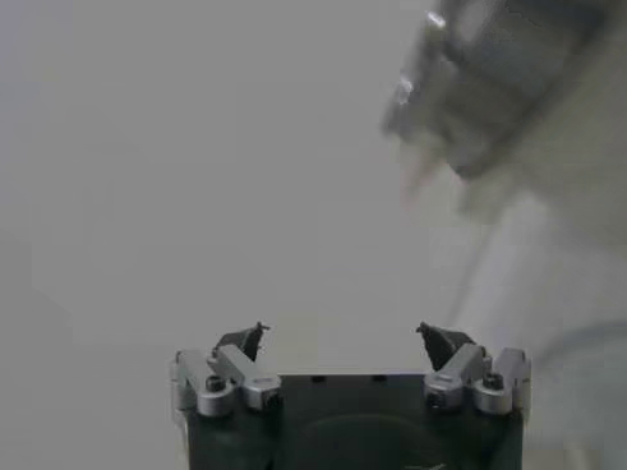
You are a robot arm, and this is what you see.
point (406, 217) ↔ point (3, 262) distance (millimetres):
490
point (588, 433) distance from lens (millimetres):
270
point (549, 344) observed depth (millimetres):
324
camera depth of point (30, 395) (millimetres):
489
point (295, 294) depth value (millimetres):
538
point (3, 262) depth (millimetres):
484
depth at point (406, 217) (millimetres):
559
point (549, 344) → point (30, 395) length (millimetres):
552
